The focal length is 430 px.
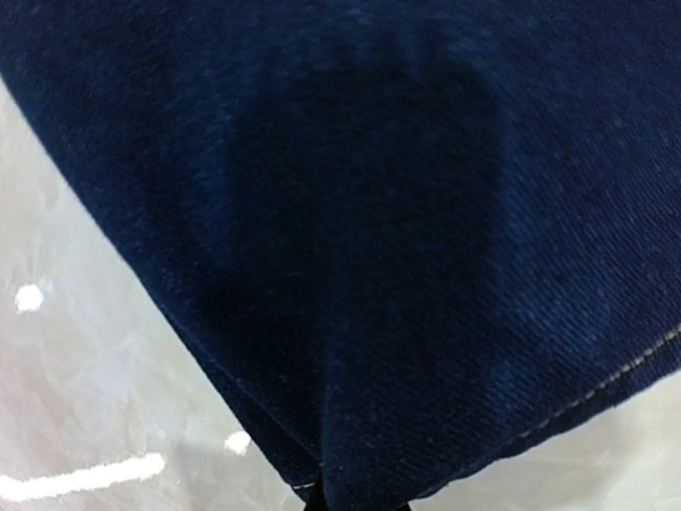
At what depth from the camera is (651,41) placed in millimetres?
74

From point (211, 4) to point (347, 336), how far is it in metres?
0.080

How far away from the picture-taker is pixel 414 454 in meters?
0.087

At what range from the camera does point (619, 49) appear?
0.076m

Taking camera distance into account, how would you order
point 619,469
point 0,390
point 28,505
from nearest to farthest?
1. point 619,469
2. point 0,390
3. point 28,505

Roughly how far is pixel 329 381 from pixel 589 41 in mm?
98

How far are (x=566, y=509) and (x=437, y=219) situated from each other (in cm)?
10.4

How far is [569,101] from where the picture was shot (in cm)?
8.0

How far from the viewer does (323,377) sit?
0.095 m

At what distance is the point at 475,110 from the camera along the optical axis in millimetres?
82

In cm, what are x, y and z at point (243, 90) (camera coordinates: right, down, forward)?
(-2.1, -3.6, 8.6)

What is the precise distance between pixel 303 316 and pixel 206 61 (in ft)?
0.201

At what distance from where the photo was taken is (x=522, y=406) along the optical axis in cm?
8.7

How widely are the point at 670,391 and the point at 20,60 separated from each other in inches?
7.84

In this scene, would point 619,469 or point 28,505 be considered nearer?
point 619,469

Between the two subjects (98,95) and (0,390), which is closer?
(98,95)

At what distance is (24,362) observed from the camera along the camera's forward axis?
11.4 centimetres

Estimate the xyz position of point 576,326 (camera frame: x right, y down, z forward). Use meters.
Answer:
(0.053, 0.016, 0.084)

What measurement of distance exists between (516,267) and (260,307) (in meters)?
0.057

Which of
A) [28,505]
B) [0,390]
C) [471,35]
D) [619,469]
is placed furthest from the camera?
[28,505]

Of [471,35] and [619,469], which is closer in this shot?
[471,35]

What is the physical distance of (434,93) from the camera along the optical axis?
0.083 meters

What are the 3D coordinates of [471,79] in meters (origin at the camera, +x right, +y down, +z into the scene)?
(0.027, -0.037, 0.081)
